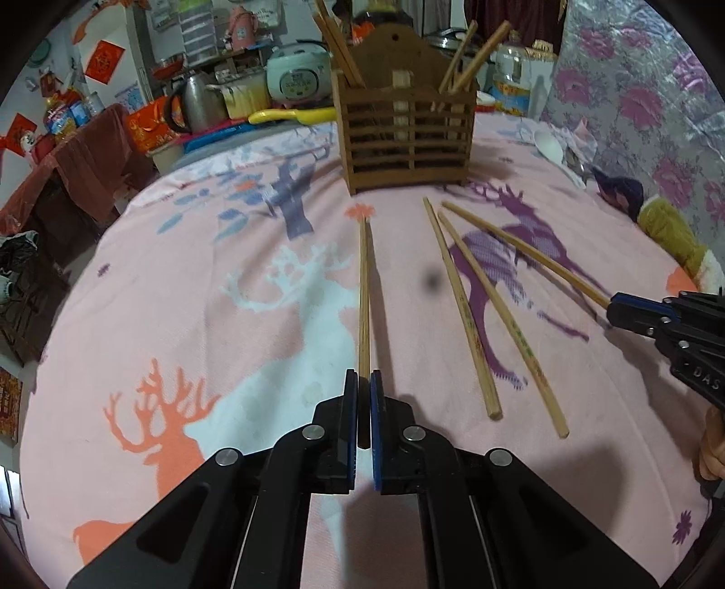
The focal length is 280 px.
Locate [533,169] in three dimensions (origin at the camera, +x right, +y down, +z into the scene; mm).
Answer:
(263, -215, 333)

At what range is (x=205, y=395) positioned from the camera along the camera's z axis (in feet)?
0.467

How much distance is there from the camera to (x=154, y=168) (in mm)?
1463

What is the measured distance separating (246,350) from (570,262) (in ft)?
0.911

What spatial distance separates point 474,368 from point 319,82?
0.879 meters

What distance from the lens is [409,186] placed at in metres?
0.289

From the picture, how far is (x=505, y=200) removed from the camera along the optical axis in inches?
10.60

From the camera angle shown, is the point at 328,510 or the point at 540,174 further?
the point at 540,174

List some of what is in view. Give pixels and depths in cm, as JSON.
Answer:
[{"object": "pink deer-print tablecloth", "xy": [190, 290], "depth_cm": 19.8}, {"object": "slatted wooden utensil holder", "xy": [404, 128], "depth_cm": 23.6}, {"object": "kettle", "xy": [195, 102], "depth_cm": 59.2}]

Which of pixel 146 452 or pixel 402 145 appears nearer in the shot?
pixel 146 452

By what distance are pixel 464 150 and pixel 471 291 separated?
18.7cm

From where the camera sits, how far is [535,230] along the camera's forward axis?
234 millimetres

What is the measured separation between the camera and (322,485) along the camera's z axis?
6.7 centimetres

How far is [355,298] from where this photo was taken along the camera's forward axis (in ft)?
0.616

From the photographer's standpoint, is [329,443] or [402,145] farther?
[402,145]

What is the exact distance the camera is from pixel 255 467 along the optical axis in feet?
0.230

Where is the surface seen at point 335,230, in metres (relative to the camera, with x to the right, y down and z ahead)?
(-0.024, -0.068, 0.237)

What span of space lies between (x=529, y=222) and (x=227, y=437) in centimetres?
31.3
